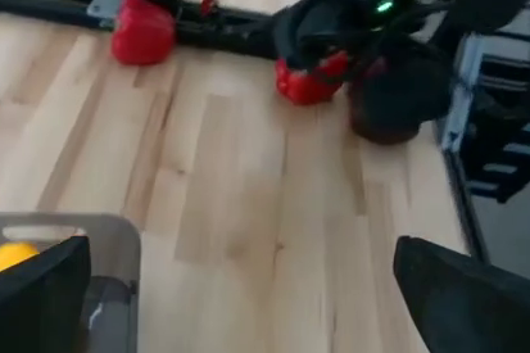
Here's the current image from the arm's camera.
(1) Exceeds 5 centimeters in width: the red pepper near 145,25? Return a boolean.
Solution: true
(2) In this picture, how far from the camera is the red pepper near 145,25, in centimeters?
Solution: 47.4
